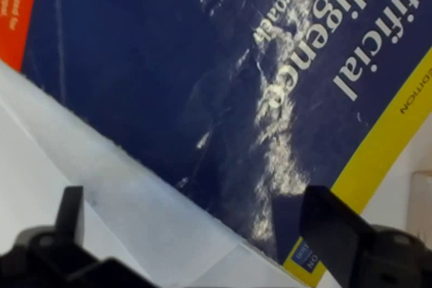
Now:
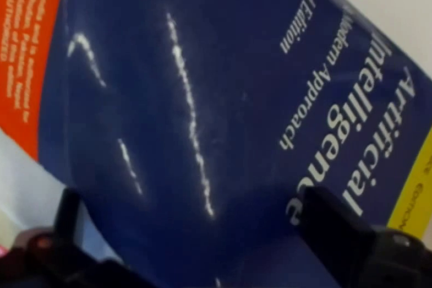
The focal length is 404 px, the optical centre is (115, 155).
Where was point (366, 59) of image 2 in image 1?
out of view
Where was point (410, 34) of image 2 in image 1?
out of view
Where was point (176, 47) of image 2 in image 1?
out of view
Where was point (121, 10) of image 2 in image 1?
out of view
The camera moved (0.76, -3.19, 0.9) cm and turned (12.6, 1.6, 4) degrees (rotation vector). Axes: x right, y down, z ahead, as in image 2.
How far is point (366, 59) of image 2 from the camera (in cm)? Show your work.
In image 1: out of view, so can't triangulate
Depth ≈ 16.3 cm
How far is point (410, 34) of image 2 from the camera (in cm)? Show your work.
In image 1: out of view, so can't triangulate
Depth ≈ 26.8 cm
